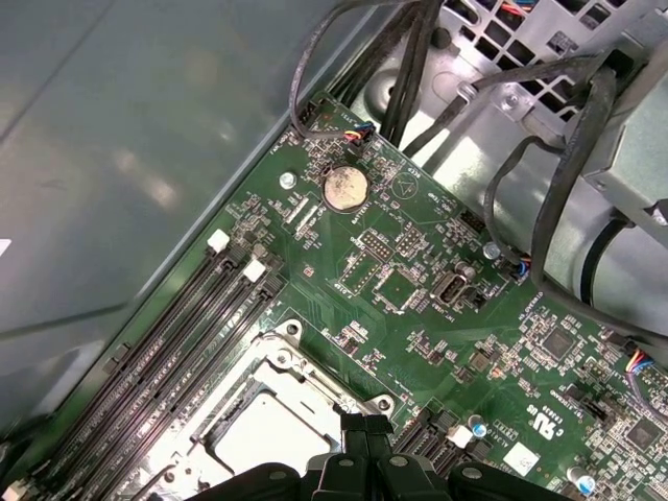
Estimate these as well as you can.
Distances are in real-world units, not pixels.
distance from the spot at pixel 273,335 to the spot at pixel 63,255 is roughly 9.8 centimetres
The estimated distance from the spot at pixel 169,311 to the spot at pixel 582,333 is 19.5 centimetres.
The spot at pixel 180,301 sits 19.5 centimetres from the camera.
When the spot at pixel 521,447 and the spot at pixel 63,255 are compared by distance to the camera, the closer is the spot at pixel 63,255.
Taking depth into account, the spot at pixel 521,447 and the spot at pixel 288,363 are 11.7 centimetres apart.
As far as I can tell, the spot at pixel 169,311 is 19.6 centimetres from the camera.
The depth at the spot at pixel 288,363 is 19.0 centimetres.
